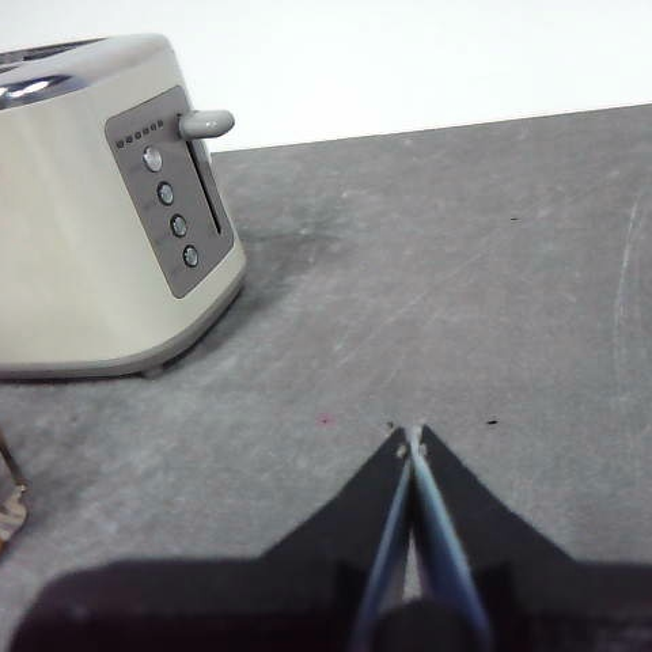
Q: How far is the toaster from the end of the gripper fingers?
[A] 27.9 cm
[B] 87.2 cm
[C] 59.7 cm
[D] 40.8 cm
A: [A] 27.9 cm
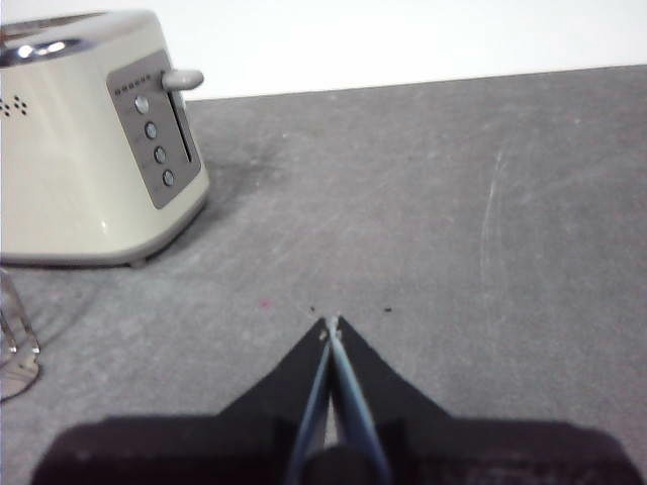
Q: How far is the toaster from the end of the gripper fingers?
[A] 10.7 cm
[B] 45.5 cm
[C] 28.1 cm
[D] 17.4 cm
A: [C] 28.1 cm
